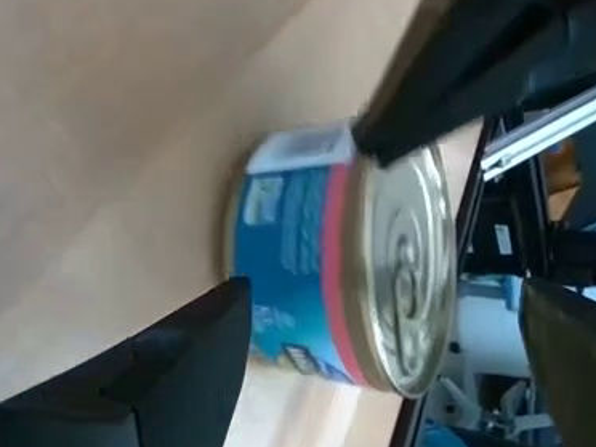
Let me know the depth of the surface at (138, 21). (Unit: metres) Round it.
approx. 0.12 m

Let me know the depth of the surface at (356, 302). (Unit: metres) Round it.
approx. 0.12 m

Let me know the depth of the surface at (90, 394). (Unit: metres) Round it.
approx. 0.06 m

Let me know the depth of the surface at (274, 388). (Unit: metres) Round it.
approx. 0.17 m

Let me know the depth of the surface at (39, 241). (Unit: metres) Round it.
approx. 0.10 m

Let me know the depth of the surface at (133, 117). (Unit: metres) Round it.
approx. 0.12 m

